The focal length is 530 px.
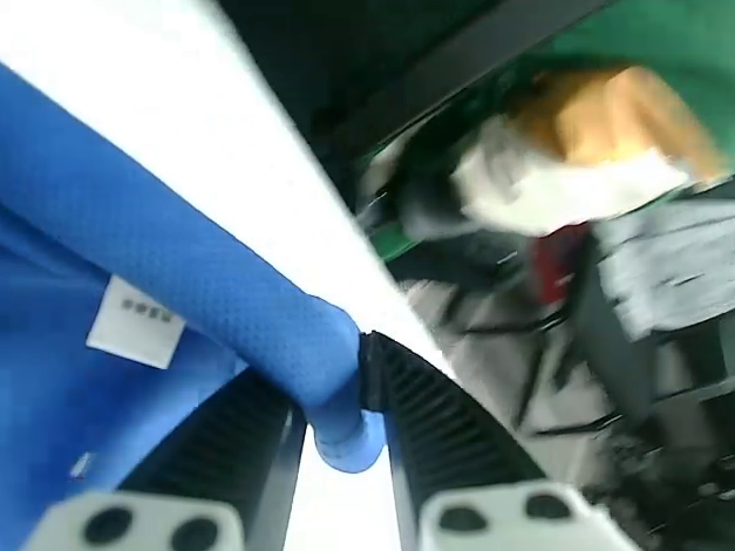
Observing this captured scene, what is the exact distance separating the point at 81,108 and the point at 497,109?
0.37m

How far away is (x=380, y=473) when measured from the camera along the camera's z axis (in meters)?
0.29

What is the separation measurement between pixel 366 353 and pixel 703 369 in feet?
5.87

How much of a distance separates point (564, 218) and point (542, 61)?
141mm

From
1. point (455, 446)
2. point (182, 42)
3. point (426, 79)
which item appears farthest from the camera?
point (426, 79)

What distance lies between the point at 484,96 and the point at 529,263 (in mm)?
352

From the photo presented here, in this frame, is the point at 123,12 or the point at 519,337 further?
the point at 519,337

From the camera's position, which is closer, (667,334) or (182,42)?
(182,42)

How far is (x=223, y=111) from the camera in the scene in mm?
275

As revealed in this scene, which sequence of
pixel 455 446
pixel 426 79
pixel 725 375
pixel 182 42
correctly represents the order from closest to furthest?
pixel 455 446 < pixel 182 42 < pixel 426 79 < pixel 725 375

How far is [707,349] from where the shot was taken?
5.189 feet

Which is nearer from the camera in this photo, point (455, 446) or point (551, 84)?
point (455, 446)

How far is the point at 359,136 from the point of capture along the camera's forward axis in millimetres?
423

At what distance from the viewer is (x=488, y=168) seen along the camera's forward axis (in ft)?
1.62

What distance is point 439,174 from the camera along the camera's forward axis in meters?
0.56

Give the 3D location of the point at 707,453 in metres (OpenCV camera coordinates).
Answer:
(1.199, 0.627, 1.842)

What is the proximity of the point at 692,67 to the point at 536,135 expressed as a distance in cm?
12.4

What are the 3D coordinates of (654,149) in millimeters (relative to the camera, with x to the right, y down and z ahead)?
(215, -94, 393)

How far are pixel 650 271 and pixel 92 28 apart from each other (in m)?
1.65

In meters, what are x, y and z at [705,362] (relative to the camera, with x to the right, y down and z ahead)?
(1.018, 0.263, 1.578)

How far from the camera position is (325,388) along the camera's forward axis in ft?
0.39

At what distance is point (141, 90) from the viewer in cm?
24.7

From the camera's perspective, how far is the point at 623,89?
37.2cm
